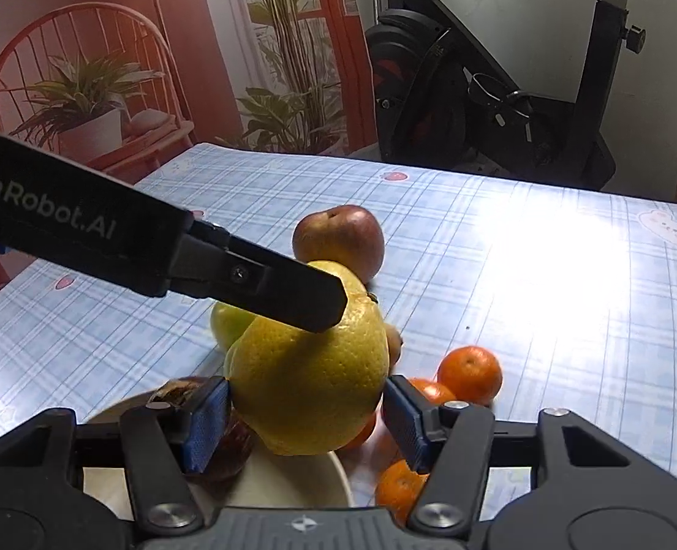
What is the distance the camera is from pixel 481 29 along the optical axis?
118.0 cm

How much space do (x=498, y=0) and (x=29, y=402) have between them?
1.392 m

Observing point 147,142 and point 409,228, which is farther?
point 147,142

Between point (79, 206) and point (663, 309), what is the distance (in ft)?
1.123

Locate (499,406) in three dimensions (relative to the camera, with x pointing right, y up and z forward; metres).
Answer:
(0.093, -0.075, 0.243)

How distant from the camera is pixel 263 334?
0.133 m

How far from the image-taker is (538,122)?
88.8 cm

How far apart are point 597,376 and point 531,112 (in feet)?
2.350

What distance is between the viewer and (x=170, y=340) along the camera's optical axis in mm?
333

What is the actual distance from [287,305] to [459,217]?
0.307 m

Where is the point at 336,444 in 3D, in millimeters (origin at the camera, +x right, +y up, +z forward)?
(0, -52, 132)

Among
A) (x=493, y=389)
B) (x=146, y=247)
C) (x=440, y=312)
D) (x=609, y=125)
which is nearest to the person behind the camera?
(x=146, y=247)

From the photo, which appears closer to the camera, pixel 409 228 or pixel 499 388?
pixel 499 388

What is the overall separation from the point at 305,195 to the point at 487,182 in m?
0.191

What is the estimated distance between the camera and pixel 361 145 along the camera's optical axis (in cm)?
123.9

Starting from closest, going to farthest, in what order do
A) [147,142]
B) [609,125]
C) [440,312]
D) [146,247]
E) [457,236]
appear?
1. [146,247]
2. [440,312]
3. [457,236]
4. [147,142]
5. [609,125]

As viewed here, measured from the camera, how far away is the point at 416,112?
1.195 m

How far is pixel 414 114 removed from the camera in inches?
47.32

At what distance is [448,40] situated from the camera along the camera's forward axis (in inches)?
38.58

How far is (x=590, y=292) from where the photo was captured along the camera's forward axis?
29.6 centimetres

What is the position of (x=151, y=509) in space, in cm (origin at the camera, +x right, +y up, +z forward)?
(-2.6, -3.4, 5.6)

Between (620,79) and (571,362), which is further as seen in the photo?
(620,79)

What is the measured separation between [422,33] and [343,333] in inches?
44.03
